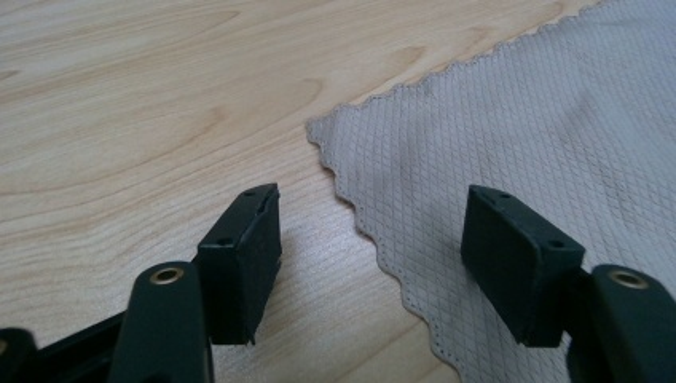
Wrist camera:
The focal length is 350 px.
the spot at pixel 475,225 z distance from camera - 8.5 cm
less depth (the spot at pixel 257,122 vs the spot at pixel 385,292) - the spot at pixel 385,292
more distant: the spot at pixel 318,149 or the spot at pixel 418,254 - the spot at pixel 318,149
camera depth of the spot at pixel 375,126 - 13.3 cm
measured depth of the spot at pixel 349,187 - 11.8 cm
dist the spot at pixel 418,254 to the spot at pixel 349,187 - 3.2 cm
